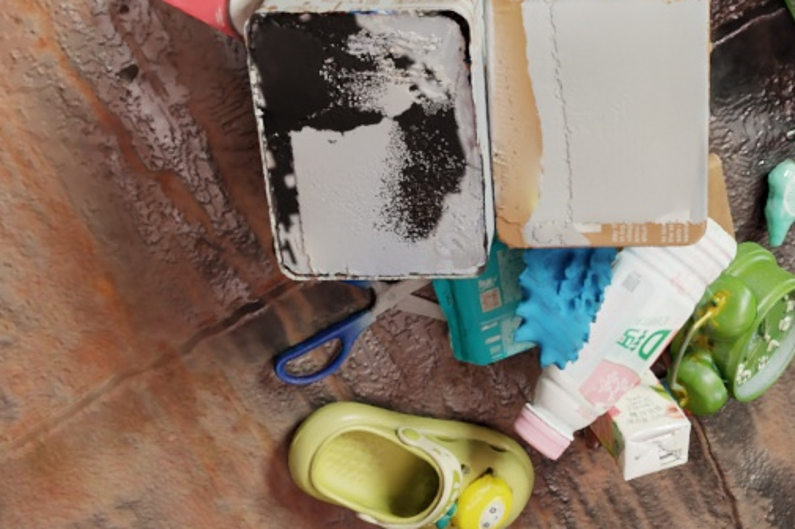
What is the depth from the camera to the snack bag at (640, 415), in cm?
112.5
